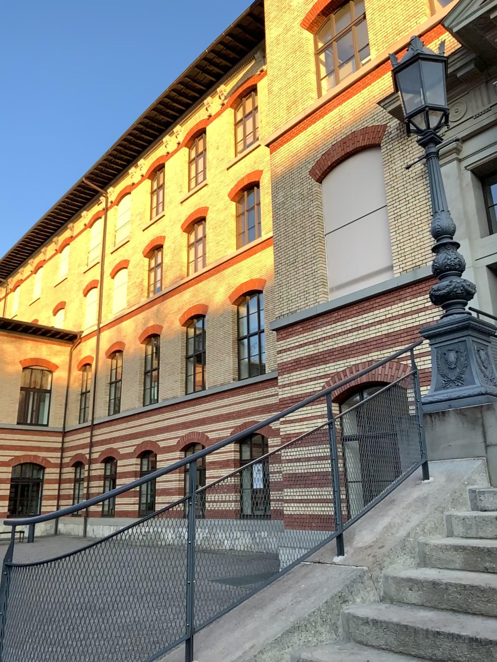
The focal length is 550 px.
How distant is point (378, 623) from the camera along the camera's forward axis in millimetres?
2617

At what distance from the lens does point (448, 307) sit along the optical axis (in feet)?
15.9

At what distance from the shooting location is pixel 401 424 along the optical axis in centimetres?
391

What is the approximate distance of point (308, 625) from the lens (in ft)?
9.00

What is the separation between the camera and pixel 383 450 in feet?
12.0

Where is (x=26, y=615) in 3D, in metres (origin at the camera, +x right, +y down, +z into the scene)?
(-1.08, 1.42, 2.68)

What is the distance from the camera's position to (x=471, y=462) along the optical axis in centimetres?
405

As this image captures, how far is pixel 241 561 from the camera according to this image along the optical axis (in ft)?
9.48

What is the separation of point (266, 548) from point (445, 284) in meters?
2.98

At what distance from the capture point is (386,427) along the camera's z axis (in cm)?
374

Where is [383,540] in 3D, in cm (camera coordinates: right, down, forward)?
(80, 128, 326)

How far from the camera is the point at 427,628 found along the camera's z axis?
2475mm

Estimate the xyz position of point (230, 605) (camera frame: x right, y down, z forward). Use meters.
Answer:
(-0.09, 1.50, 2.93)

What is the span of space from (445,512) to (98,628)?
86.2 inches
